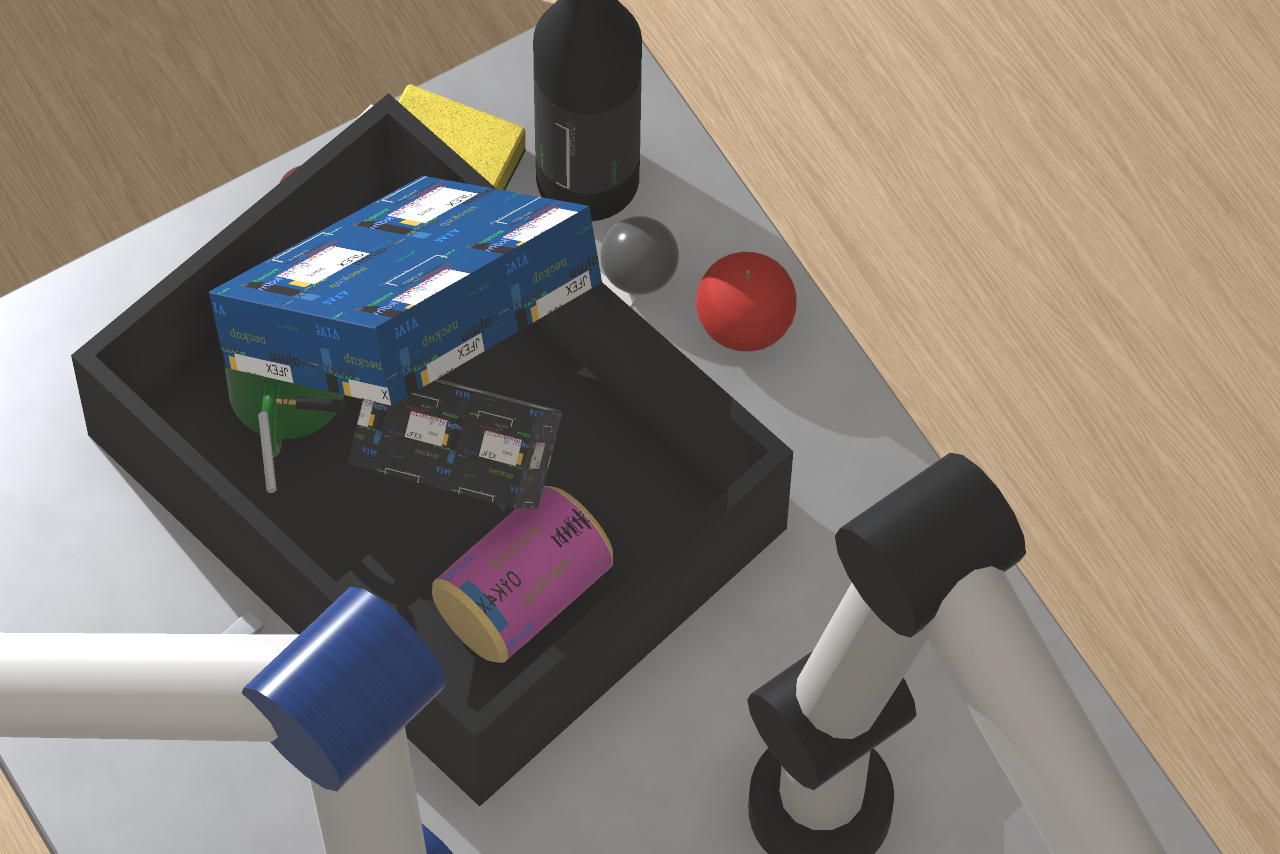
3D dist the box @ <406, 289> to the ball @ <639, 255>	0.3 m
camera-nearest of the surface at <1251, 679> and the ball @ <639, 255>	The ball @ <639, 255>
the plug @ <315, 403> distance from the surface at <1251, 679>	1.0 m
spatial distance the surface at <1254, 675> to the surface at <945, 72>	0.6 m
the plug @ <315, 403> depth (from camera)	3.1 m
camera depth of the box @ <406, 289>	3.0 m
farther object (the surface at <945, 72> | the surface at <290, 582>)	The surface at <945, 72>
